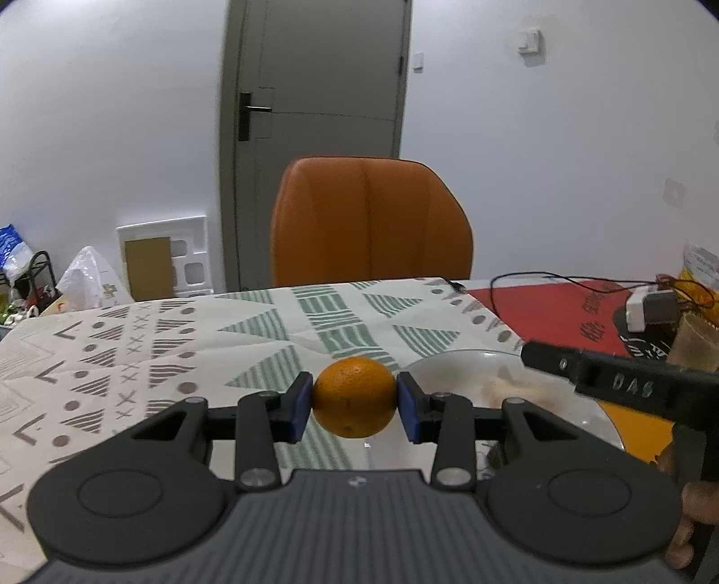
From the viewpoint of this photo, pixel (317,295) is 0.43 meters away.
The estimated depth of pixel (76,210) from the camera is 1.14 meters.
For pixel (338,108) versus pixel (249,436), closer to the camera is pixel (249,436).
